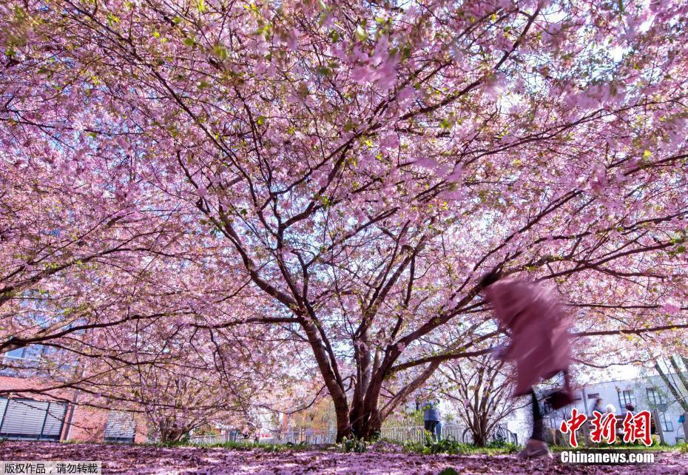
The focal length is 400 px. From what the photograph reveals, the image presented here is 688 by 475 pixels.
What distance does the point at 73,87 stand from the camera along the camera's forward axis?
474 cm

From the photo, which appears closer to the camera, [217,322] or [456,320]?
[217,322]

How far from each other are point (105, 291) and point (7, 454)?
9.52 feet

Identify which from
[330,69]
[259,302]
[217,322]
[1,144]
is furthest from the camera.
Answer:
[259,302]

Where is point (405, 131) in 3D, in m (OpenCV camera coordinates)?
(0.71, -1.22, 4.60)

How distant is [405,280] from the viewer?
27.7 feet

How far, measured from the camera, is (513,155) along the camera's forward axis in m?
5.09

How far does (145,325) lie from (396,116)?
6693mm

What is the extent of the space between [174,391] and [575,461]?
10485mm

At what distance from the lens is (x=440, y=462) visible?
17.4 feet

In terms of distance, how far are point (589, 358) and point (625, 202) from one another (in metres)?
7.83

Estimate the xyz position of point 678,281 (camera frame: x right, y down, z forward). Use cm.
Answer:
(474, 62, 566)

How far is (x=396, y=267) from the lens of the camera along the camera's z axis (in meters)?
7.78

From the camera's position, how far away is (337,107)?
3.55 metres

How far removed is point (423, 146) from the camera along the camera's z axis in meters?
4.92

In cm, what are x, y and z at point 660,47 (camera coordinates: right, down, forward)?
(311, -186, 392)

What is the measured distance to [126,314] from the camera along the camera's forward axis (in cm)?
739

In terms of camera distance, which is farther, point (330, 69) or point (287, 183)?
point (287, 183)

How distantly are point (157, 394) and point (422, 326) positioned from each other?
20.3 ft

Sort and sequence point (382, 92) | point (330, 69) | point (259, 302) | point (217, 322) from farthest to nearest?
point (259, 302) → point (217, 322) → point (382, 92) → point (330, 69)

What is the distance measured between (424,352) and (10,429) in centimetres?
1679

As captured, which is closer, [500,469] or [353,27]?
[353,27]

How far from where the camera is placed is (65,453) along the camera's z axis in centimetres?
743
